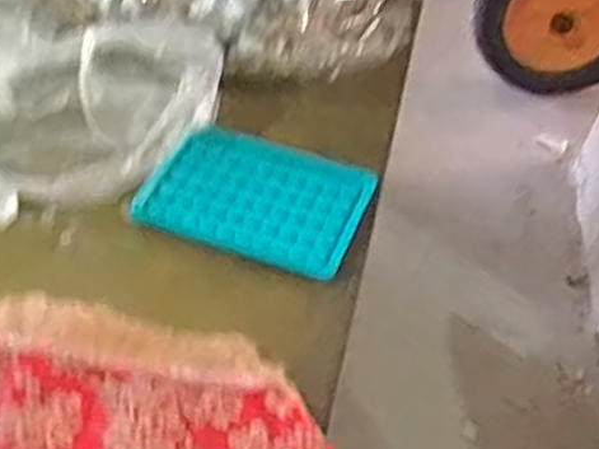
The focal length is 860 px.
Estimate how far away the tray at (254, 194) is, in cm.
53.8
